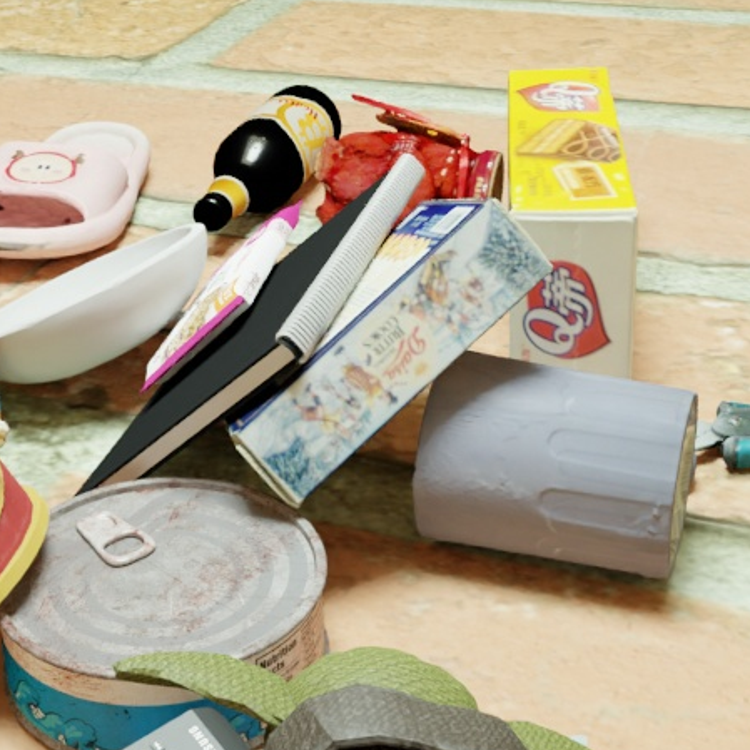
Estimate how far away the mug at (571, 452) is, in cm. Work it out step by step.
Opposite edges: (419, 441), (690, 488)
True size ≈ 12.0 cm
Size in the image = √((690 - 419)² + (488 - 441)²) = 275 px
Focal length ≈ 1530 px
Distance = focal length × true size / size in the image = 1530 × 12.0 / 275 = 66.8 cm
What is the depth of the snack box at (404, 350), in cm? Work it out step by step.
Opposite edges: (244, 458), (510, 213)
True size ≈ 16.1 cm
Size in the image = √((510 - 244)² + (458 - 213)²) = 362 px
Distance = focal length × true size / size in the image = 1530 × 16.1 / 362 = 68.0 cm
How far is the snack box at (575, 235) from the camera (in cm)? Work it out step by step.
Opposite edges: (573, 68), (571, 368)
True size ≈ 16.6 cm
Size in the image = √((573 - 571)² + (368 - 68)²) = 300 px
Distance = focal length × true size / size in the image = 1530 × 16.6 / 300 = 84.7 cm
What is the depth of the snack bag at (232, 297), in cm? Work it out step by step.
Opposite edges: (300, 214), (143, 384)
True size ≈ 12.2 cm
Size in the image = √((300 - 143)² + (384 - 214)²) = 231 px
Distance = focal length × true size / size in the image = 1530 × 12.2 / 231 = 80.8 cm
